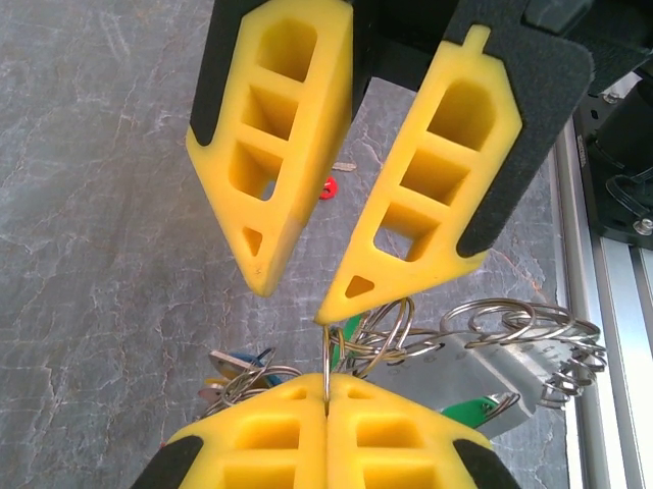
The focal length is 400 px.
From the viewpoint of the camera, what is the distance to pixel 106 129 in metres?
0.32

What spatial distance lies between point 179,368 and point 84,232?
119 millimetres

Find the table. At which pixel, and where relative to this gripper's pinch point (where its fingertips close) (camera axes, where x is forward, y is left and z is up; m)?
(92, 204), offset (0.186, 0.162, 0.064)

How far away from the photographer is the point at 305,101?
0.08 meters

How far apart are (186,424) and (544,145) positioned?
0.678 feet

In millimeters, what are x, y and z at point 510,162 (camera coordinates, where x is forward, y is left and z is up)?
(72, -34, 15)

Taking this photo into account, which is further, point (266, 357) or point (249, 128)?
point (266, 357)

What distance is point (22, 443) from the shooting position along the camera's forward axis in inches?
7.62

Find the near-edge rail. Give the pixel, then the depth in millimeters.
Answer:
[612, 306], 278 millimeters

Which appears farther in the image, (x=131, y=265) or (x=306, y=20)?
(x=131, y=265)

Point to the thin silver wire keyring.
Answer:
(520, 318)

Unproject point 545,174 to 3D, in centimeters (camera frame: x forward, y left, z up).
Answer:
(34.9, -19.6, 6.2)

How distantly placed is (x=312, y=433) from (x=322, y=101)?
6.0 centimetres

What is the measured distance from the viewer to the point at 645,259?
30.7 cm

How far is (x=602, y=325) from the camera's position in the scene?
26.9 cm

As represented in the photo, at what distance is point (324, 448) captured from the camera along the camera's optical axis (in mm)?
61

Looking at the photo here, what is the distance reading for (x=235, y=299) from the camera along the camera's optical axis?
250 mm

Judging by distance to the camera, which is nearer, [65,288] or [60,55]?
[65,288]

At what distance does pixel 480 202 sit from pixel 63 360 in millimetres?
234

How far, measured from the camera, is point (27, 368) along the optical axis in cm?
21.3
